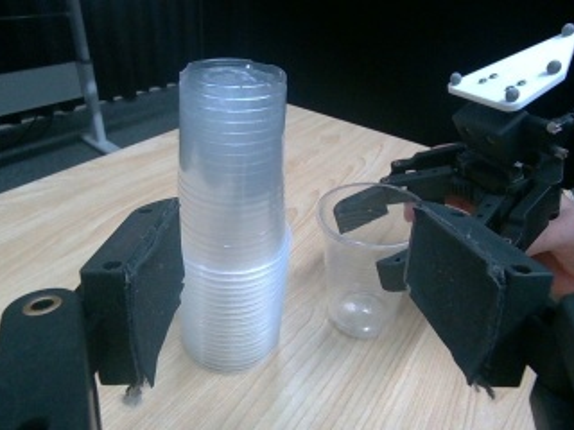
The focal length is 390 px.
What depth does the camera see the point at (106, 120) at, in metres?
2.064
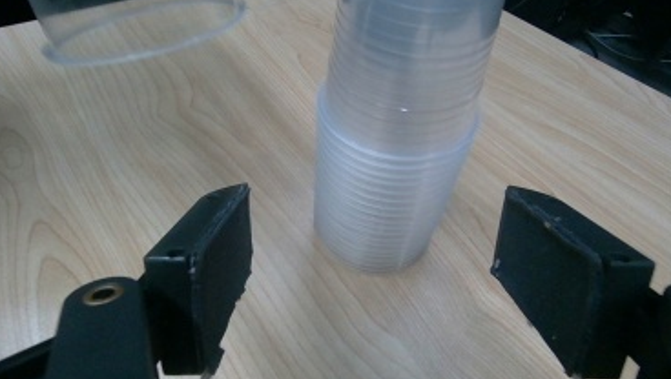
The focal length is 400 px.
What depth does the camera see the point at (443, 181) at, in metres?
0.170
